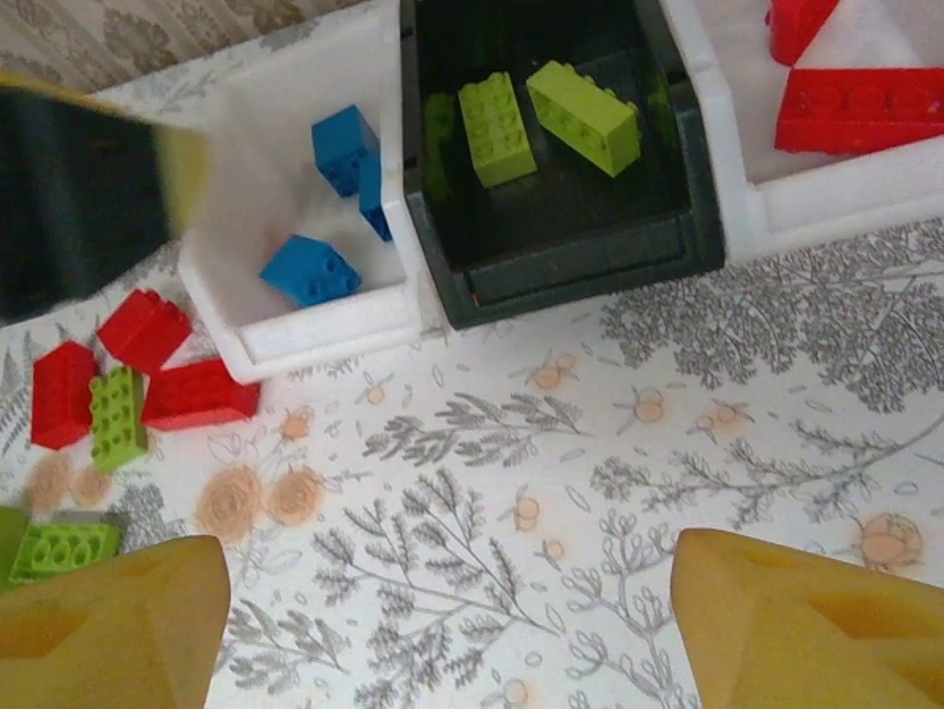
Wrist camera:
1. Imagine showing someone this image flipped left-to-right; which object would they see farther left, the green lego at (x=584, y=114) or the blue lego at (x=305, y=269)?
the green lego
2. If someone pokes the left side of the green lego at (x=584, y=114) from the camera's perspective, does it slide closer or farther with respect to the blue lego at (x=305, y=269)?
farther
